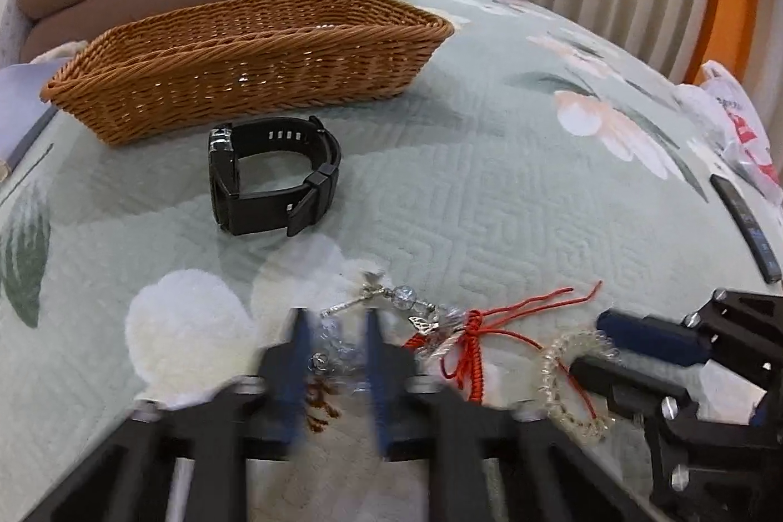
1. Sliding the black watch straight sideways out of the frame, which way is the longer trip, left or right?
right
2. A vertical line starts at the photo's centre and slides sideways. To cross the black watch before reaching a side edge, which way should it slide, right or left?
left
3. Suppose the robot wants the wicker basket at (256, 54) to leave its view as fast as possible. Should it rotate the camera left or right?
right
4. Which half, top or bottom, does the wicker basket at (256, 54) occupy after the frame is given a three-quarter turn clockwise?
bottom
